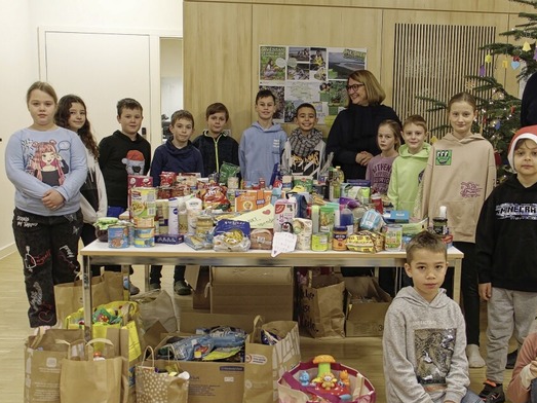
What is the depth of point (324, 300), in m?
3.62
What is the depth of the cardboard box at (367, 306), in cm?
365.2
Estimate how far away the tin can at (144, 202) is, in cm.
260.4
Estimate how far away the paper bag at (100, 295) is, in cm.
317.0
